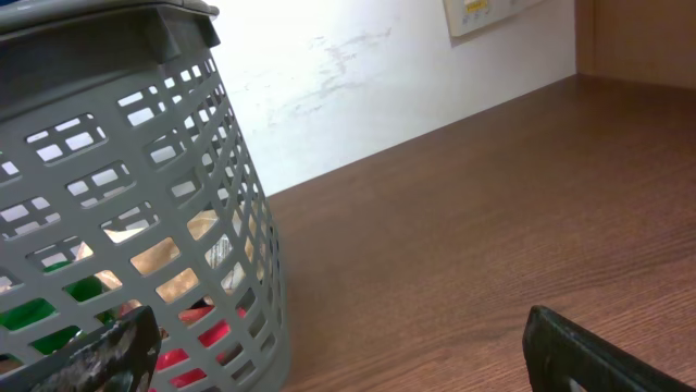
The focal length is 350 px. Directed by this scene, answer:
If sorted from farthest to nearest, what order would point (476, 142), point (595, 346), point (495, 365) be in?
point (476, 142) → point (495, 365) → point (595, 346)

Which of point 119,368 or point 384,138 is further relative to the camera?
point 384,138

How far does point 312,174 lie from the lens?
2.099ft

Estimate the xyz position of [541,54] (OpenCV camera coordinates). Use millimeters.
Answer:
(352, -251, 629)

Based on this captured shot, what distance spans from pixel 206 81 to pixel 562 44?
25.13 inches

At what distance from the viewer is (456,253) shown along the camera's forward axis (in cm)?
35.6

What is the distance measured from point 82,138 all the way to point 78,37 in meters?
0.334

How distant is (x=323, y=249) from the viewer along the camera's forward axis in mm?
437

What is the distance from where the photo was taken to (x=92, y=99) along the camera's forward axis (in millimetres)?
162

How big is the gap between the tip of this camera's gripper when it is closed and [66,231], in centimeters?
15.6

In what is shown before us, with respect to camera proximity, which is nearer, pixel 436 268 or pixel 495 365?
pixel 495 365

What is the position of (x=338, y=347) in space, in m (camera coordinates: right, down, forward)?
(-0.005, 0.132, 0.304)

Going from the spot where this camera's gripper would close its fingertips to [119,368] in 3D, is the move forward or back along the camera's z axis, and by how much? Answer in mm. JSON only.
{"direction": "back", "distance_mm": 23}

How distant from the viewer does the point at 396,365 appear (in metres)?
0.273

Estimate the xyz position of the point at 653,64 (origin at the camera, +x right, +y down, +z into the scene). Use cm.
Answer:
(45.7, -19.3, 51.9)

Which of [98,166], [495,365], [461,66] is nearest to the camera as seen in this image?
[98,166]

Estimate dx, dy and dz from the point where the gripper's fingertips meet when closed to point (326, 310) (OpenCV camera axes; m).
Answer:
(-0.018, 0.079, 0.253)

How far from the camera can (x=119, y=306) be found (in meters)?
0.214

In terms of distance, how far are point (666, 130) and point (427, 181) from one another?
11.21 inches

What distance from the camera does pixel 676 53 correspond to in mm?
485

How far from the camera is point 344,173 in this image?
2.008 feet

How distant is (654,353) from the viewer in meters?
0.222

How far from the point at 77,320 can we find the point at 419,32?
573mm

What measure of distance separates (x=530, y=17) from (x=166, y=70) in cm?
62.2

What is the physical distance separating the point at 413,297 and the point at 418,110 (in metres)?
0.395

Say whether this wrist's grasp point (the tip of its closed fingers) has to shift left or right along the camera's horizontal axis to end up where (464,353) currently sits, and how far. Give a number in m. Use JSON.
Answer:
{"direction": "right", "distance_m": 0.090}

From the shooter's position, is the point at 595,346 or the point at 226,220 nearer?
the point at 595,346
